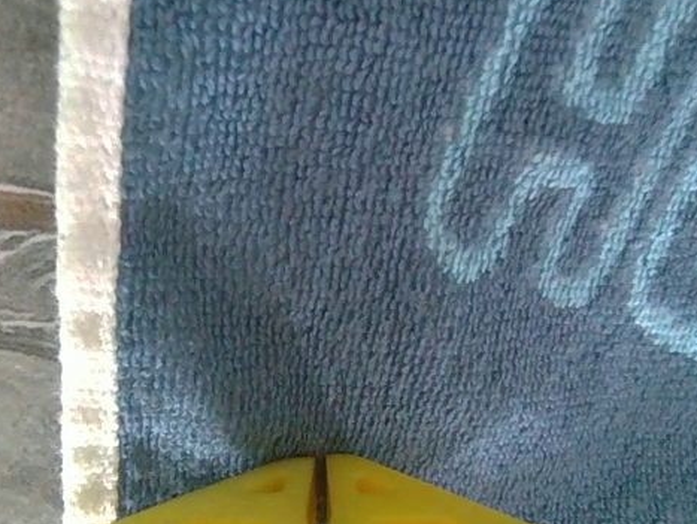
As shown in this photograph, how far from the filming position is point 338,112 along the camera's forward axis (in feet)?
0.24

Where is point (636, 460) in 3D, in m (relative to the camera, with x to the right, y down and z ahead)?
(0.050, 0.034, 0.104)

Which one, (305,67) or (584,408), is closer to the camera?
(305,67)

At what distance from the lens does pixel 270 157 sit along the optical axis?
7.3 cm

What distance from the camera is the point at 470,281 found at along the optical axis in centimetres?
8.5

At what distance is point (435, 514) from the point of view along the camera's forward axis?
7.2cm

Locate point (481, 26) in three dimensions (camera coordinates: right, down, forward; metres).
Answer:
(0.016, -0.029, 0.074)

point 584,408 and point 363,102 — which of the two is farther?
point 584,408

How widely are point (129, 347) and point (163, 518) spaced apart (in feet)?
0.07

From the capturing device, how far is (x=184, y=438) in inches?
3.23

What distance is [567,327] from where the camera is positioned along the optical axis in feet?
0.30

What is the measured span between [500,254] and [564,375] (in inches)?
0.98

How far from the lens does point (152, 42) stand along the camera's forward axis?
6.5cm

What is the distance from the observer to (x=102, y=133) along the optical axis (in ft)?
0.22

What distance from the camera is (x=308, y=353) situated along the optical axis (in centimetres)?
8.2

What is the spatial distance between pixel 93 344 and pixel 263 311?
0.89 inches

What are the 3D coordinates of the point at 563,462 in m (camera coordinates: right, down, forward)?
(0.036, 0.034, 0.100)

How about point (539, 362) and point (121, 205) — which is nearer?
point (121, 205)

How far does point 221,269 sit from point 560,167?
4.8 centimetres

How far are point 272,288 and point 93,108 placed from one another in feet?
0.10

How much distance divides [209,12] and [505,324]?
0.193ft
